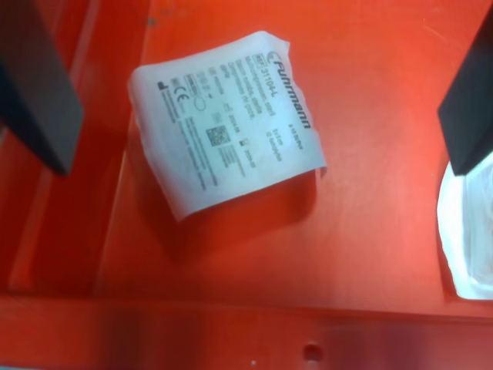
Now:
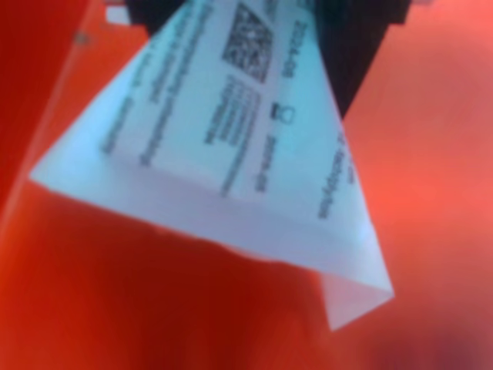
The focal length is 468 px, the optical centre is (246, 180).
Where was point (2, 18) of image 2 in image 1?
[121, 18]
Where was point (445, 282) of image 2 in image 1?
[364, 160]
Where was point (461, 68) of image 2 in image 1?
[386, 37]
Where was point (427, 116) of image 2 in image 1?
[363, 68]
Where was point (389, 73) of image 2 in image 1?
[342, 41]
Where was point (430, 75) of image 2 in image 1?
[367, 43]
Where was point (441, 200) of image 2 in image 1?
[366, 117]
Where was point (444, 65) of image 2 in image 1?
[376, 35]
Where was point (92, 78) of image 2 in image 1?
[161, 47]
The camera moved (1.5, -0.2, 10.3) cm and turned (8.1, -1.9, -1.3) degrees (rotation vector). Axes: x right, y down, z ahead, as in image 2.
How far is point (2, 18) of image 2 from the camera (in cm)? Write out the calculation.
In image 1: (121, 18)
Lens distortion: small
With the camera's turn undone = (121, 18) rotated by (-8.1, 1.9, 1.3) degrees = (145, 88)
Disparity in x = 145 - 2 = 143 px
Pixels from centre = 145 - 246 = -101 px
Depth = (focal length × move right - pixels from centre × move ahead) / disparity = (468 × 1.5 - (-101) × 10.3) / 143 = (702 - (-1040.3)) / 143 = 1742.3 / 143 = 12.2 cm
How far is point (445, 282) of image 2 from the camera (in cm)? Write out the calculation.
In image 1: (364, 160)
Lens distortion: small
With the camera's turn undone = (364, 160) rotated by (-8.1, 1.9, 1.3) degrees = (381, 229)
Disparity in x = 381 - 445 = -64 px
Pixels from centre = 381 - 246 = 135 px
Depth = (focal length × move right - pixels from centre × move ahead) / disparity = (468 × 1.5 - 135 × 10.3) / (-64) = (702 - 1390.5) / (-64) = -688.5 / (-64) = 10.8 cm
